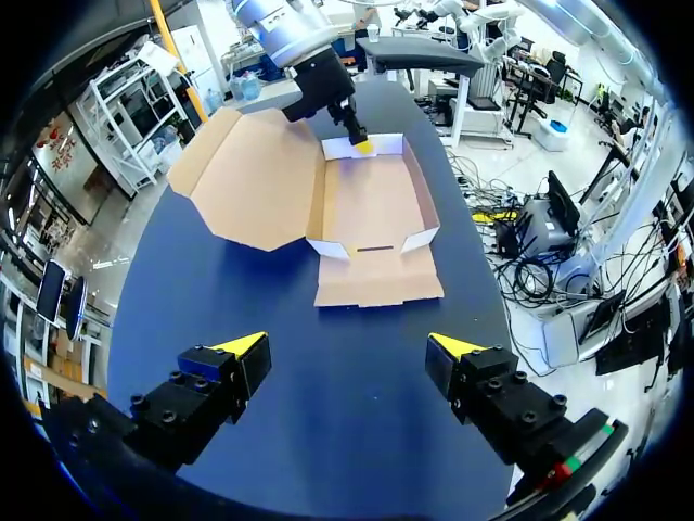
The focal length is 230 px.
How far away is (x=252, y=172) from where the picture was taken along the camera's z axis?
0.24 m

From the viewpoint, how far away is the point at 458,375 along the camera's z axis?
73mm

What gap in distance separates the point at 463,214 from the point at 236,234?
286 mm

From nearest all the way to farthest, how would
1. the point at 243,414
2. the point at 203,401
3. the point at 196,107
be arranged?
the point at 203,401
the point at 243,414
the point at 196,107

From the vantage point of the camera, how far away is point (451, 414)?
0.569 ft

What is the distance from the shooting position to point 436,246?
27.1cm

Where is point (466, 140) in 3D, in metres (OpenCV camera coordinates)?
(0.979, -0.949, 1.555)

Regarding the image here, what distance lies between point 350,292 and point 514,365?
200 mm

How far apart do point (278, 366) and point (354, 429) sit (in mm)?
107

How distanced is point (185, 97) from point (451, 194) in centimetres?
430.0

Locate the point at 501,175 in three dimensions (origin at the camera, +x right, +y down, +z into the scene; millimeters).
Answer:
(1111, -578, 1329)

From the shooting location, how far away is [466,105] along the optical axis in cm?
132.5

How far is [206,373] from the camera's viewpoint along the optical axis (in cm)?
6.1

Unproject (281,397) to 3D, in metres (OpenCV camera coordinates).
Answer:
(-0.073, 0.154, 0.204)

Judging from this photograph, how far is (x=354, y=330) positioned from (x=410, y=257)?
0.11 metres

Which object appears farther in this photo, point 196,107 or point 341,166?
point 196,107

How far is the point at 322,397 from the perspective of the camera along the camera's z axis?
0.20m

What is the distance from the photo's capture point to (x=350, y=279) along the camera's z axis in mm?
261

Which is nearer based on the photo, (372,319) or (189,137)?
(372,319)

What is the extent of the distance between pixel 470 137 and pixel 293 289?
78.87 inches

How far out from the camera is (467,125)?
1410 mm

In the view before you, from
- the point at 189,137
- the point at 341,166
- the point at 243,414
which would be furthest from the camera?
the point at 189,137

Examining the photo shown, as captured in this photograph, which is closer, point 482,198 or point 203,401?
point 203,401
